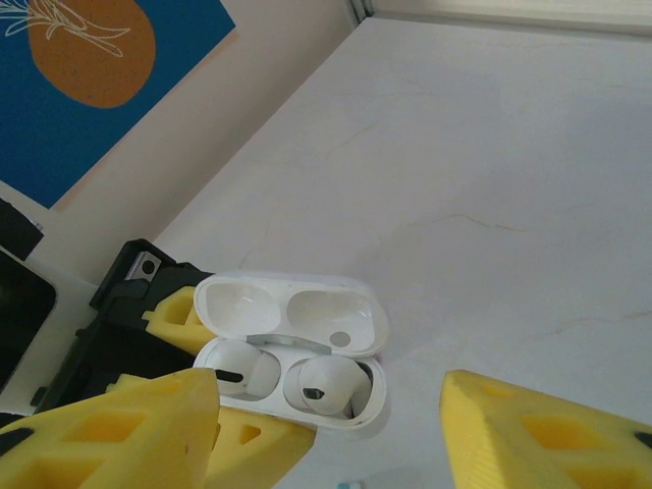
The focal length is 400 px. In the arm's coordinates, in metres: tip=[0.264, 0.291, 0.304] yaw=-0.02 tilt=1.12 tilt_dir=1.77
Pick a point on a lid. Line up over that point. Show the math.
Lid: at (295, 310)
Where the gripper would land: (356, 404)
Offset right in the picture ≈ -0.009 m
Offset up in the picture ≈ 0.022 m
Picture right, in the arm's axes = (cos(yaw), sin(yaw)) = (cos(-0.02), sin(-0.02)) = (1.000, -0.020)
Picture up, in the arm's axes = (-sin(yaw), cos(yaw)) = (0.020, 1.000)
Move = offset right * picture right + offset up * picture up = -0.009 * (1.000, -0.020) + 0.022 * (0.020, 1.000) = (-0.009, 0.022) m
New position = tip + move = (0.264, 0.291) + (-0.009, 0.022) = (0.255, 0.313) m
Length of the move = sqrt((-0.009)^2 + 0.022^2) = 0.024 m
Lined up to begin with (within 0.02 m)? 0.024 >= 0.02, so no
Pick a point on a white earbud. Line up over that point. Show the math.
White earbud: at (331, 386)
Where the gripper would land: (356, 404)
Offset right in the picture ≈ -0.006 m
Offset up in the picture ≈ 0.005 m
Picture right, in the arm's axes = (cos(yaw), sin(yaw)) = (cos(-0.02), sin(-0.02)) = (1.000, -0.020)
Picture up, in the arm's axes = (-sin(yaw), cos(yaw)) = (0.020, 1.000)
Move = offset right * picture right + offset up * picture up = -0.006 * (1.000, -0.020) + 0.005 * (0.020, 1.000) = (-0.006, 0.005) m
New position = tip + move = (0.264, 0.291) + (-0.006, 0.005) = (0.258, 0.296) m
Length of the move = sqrt((-0.006)^2 + 0.005^2) = 0.008 m
Lined up to begin with (within 0.02 m)? 0.008 < 0.02, so yes
